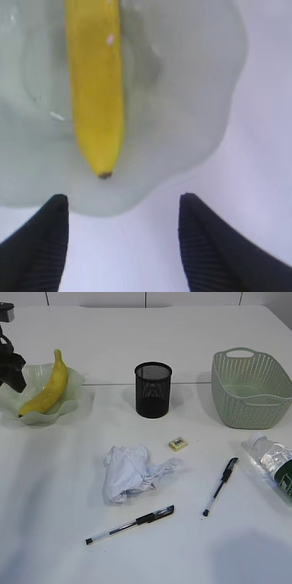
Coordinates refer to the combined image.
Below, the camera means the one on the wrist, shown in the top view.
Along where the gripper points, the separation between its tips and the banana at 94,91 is 101 millimetres.
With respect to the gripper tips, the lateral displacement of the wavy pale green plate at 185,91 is 51 millimetres right.
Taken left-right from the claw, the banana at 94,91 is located 19 millimetres left.
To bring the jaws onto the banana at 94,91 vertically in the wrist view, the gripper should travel 28 millimetres up.
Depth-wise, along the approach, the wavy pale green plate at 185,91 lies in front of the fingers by 139 millimetres.
